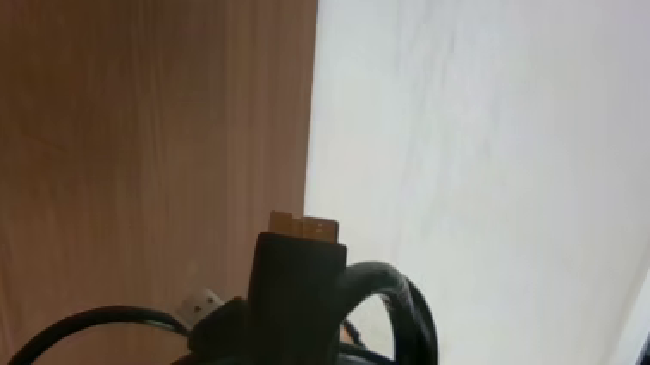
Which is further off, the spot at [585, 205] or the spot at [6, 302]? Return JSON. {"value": "spot at [585, 205]"}
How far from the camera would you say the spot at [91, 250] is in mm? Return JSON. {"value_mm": 417}
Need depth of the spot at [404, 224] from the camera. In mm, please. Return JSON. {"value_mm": 632}
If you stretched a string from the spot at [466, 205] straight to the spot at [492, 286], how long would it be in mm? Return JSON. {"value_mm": 94}
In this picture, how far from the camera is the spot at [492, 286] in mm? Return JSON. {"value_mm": 600}
